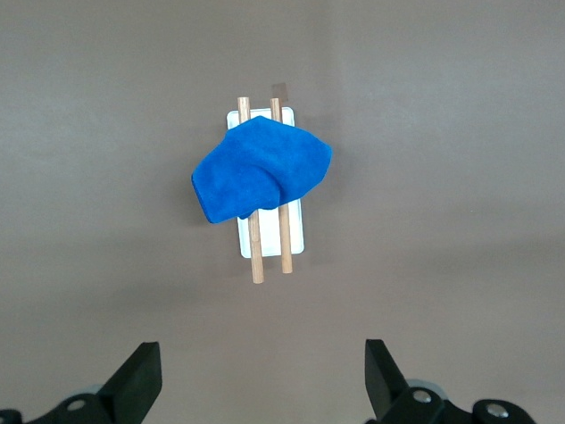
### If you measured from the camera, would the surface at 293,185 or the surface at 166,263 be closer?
the surface at 293,185

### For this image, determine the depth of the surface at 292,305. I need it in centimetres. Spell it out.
sixty-one centimetres

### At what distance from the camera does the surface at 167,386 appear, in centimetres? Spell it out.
sixty-two centimetres

